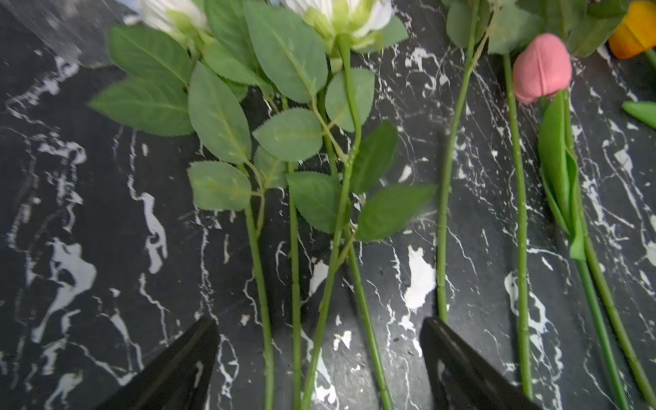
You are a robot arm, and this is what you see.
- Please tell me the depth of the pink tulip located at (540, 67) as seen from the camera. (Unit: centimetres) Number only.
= 17.6
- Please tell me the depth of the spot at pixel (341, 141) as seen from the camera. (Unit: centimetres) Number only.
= 18.4
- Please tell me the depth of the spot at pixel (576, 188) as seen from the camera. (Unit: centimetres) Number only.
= 17.5
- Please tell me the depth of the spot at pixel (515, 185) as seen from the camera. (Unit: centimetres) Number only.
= 18.8
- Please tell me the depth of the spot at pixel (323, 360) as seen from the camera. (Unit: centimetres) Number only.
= 15.1
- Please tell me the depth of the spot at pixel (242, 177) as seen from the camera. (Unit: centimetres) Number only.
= 15.5
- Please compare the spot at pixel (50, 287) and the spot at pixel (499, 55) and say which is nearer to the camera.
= spot at pixel (50, 287)
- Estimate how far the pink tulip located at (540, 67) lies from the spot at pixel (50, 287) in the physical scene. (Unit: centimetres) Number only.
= 37.3
